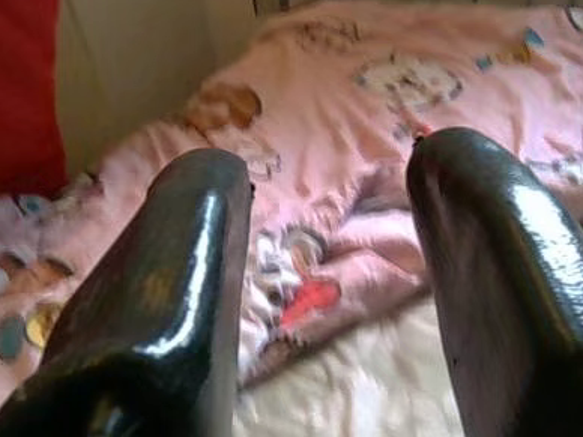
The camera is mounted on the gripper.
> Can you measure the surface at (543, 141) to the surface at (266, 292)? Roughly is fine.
~45 cm
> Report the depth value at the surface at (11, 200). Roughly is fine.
85 cm, roughly.
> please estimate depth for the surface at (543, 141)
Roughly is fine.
It's 79 cm away.
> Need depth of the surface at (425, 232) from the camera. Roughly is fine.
10 cm from the camera.
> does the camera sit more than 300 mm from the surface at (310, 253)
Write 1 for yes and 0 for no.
1
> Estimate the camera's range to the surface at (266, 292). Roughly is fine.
Roughly 57 cm from the viewpoint.
